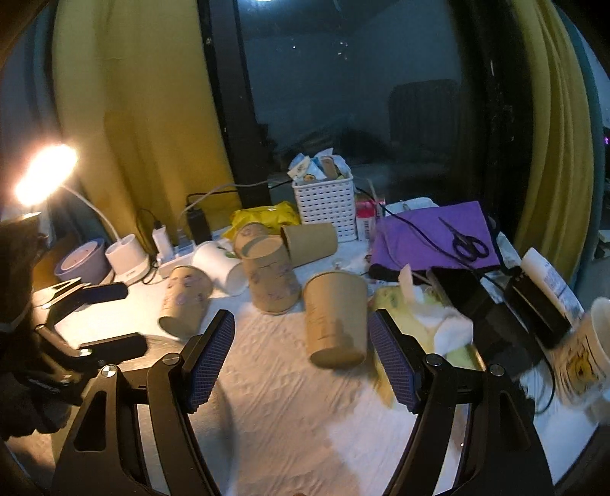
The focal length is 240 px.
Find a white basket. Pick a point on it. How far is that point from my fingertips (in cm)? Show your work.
Where the fingertips would meet: at (304, 314), depth ~ 12.9 cm
White basket: at (325, 200), depth ~ 38.1 cm
Forward = object depth - fingertip depth = 38.1 - 12.9 = 25.2 cm
Right of the fingertips ~ 3.6 cm
Down from the fingertips ~ -11.8 cm
Total distance = sqrt(forward**2 + right**2 + down**2) = sqrt(25.2**2 + 3.6**2 + (-11.8)**2) = 28.1 cm
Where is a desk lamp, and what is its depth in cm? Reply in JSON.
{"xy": [126, 266], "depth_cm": 42.4}
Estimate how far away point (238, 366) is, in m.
0.232
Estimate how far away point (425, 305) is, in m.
0.174
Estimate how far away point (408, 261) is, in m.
0.305
